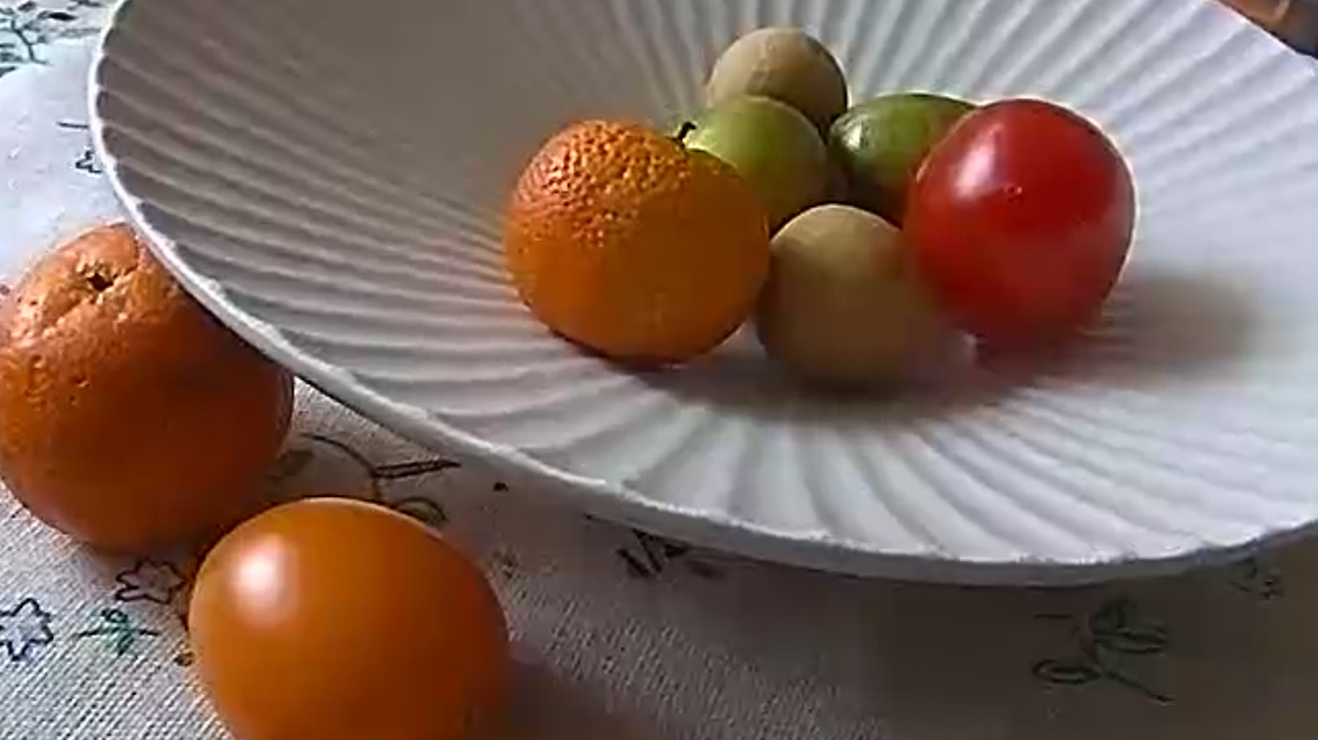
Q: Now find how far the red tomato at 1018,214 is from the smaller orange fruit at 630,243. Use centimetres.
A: About 5.6 centimetres.
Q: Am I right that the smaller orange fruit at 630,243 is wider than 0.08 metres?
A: No.
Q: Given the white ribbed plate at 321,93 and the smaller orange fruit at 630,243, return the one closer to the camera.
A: The smaller orange fruit.
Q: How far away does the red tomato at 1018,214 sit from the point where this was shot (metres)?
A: About 0.202 metres.
